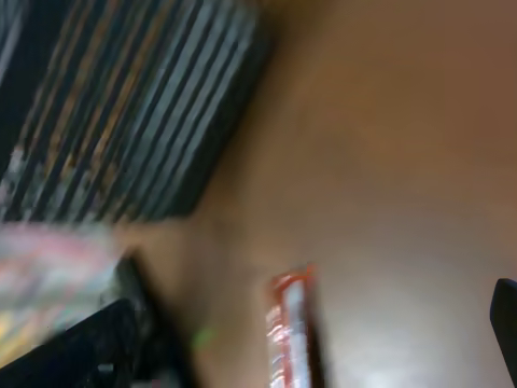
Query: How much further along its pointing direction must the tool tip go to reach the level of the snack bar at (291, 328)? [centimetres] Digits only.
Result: 21.8
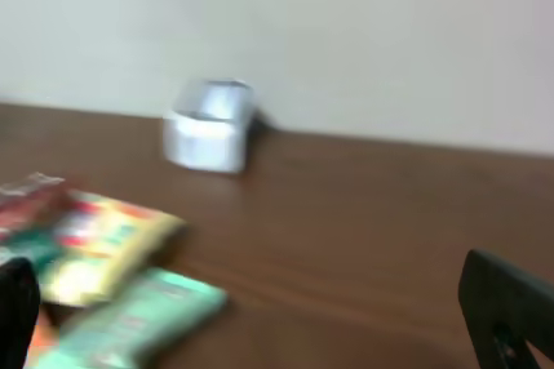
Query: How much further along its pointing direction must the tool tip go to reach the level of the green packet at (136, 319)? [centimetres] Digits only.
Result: 12.7
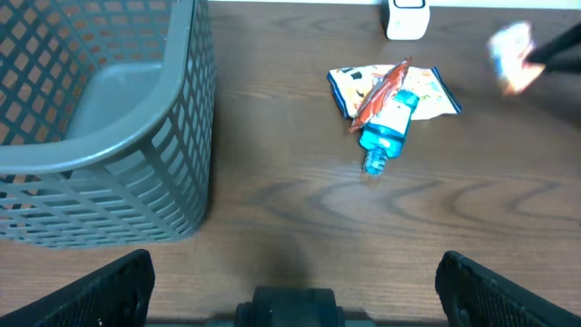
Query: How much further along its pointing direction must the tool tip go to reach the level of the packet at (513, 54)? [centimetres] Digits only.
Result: 33.0
